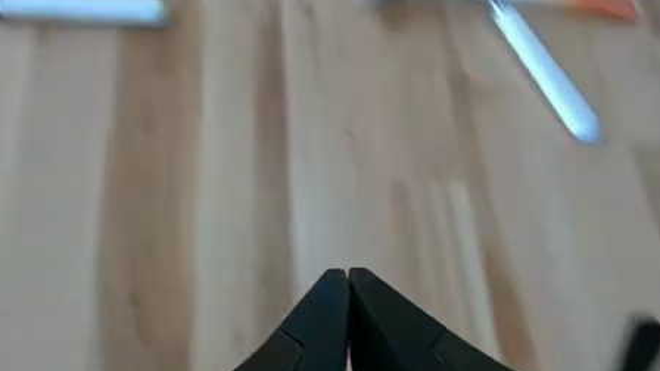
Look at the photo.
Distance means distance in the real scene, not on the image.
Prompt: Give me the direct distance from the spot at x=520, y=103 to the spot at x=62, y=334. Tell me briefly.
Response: Roughly 25.0 centimeters.

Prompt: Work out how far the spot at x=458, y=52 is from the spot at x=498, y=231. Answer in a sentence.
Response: I'd say 10.6 centimeters.

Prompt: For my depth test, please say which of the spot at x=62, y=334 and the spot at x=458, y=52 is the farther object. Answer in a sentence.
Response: It would be the spot at x=458, y=52.

